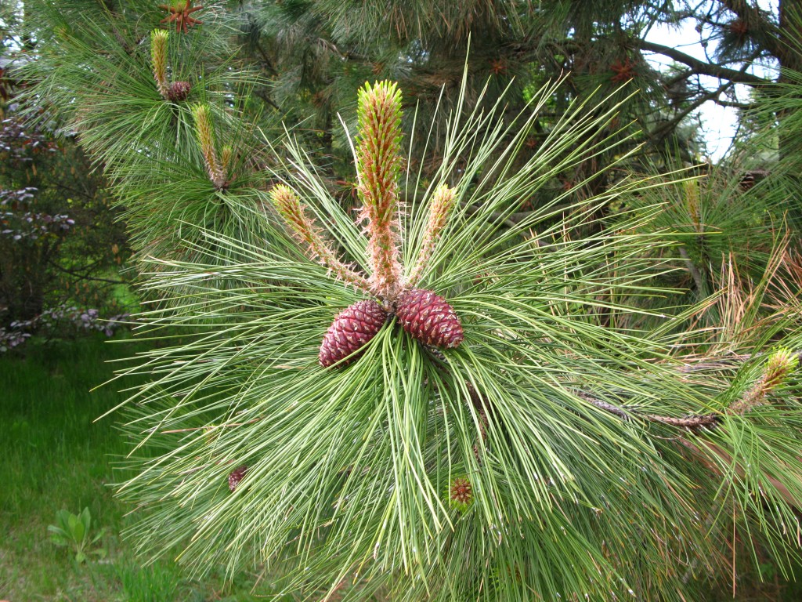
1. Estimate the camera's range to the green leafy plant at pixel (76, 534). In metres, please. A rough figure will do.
3.1
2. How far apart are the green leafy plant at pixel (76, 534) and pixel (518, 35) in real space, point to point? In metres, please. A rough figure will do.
2.2
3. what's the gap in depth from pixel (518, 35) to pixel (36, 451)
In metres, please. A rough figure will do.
1.2
